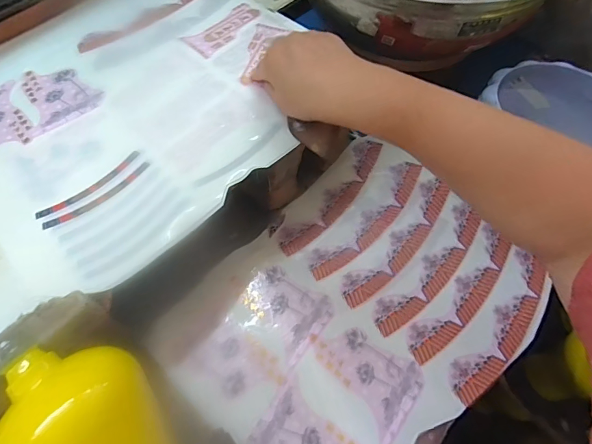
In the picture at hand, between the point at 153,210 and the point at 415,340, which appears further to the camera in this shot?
the point at 415,340

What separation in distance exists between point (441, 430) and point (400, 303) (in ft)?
0.39

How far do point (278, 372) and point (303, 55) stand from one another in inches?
11.81

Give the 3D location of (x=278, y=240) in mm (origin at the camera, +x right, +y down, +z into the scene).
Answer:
(-24, 20, 487)

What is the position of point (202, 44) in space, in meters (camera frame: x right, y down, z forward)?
(-0.114, -0.216, 0.463)

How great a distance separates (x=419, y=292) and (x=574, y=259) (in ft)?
0.64

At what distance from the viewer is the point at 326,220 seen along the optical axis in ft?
1.69

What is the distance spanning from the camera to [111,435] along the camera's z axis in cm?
26.8

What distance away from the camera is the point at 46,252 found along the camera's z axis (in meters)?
0.34

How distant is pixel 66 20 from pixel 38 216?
0.30 meters

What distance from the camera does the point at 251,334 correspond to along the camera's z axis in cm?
42.9

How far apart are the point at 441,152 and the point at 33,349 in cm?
33.1

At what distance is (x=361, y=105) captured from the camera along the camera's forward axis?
0.32m

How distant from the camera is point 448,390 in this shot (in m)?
0.43

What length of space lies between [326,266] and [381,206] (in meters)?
0.11

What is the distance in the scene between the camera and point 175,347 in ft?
1.40

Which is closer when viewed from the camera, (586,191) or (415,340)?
(586,191)

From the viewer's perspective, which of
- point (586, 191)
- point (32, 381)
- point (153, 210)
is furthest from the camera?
point (153, 210)

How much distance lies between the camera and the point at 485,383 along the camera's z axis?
1.440ft

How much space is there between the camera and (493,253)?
50.6 cm

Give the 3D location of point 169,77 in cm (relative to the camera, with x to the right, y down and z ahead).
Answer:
(-14.6, -16.6, 43.5)

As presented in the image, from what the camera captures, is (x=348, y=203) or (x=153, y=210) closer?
(x=153, y=210)

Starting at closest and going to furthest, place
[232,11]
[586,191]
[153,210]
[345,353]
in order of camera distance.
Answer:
[586,191] → [153,210] → [345,353] → [232,11]
